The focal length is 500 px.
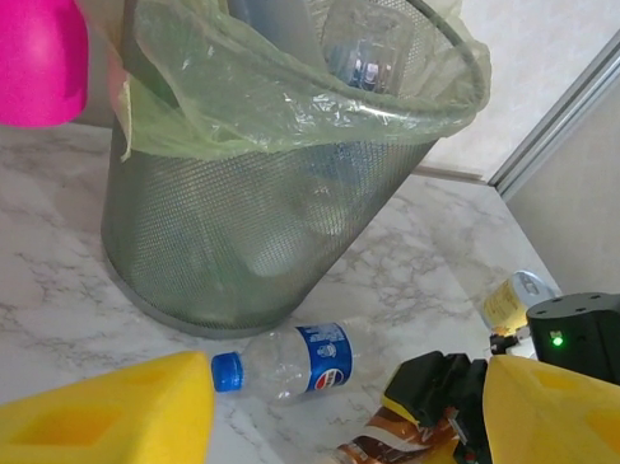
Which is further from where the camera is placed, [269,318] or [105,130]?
[105,130]

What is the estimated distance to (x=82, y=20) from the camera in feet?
1.090

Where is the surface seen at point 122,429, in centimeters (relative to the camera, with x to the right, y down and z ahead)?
(-2.4, 2.6, 6.7)

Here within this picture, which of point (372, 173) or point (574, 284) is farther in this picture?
point (574, 284)

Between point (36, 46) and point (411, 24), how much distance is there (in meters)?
0.295

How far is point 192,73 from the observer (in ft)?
0.800

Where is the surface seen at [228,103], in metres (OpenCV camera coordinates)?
(-0.040, -0.063, 0.247)

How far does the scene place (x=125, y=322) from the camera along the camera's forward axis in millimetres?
435

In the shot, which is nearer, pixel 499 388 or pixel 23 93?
pixel 499 388

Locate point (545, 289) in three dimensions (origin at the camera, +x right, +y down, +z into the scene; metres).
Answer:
(0.300, 0.073, 0.615)

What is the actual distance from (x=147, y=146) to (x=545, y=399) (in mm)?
290

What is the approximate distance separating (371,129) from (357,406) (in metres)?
0.302

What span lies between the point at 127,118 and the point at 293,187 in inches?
4.22

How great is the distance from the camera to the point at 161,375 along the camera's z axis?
8.3cm

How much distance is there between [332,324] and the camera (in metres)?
0.448

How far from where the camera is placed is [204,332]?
0.447m

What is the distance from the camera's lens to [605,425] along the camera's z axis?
6.8cm

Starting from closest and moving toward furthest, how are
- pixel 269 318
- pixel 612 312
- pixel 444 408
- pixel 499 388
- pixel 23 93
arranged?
pixel 499 388 → pixel 612 312 → pixel 23 93 → pixel 444 408 → pixel 269 318

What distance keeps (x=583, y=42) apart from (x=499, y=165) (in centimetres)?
25.5

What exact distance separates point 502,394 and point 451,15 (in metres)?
0.412

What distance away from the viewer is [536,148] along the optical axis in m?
0.837

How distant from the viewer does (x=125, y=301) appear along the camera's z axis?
1.467 feet

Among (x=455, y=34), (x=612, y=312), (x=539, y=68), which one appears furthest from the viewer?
(x=539, y=68)
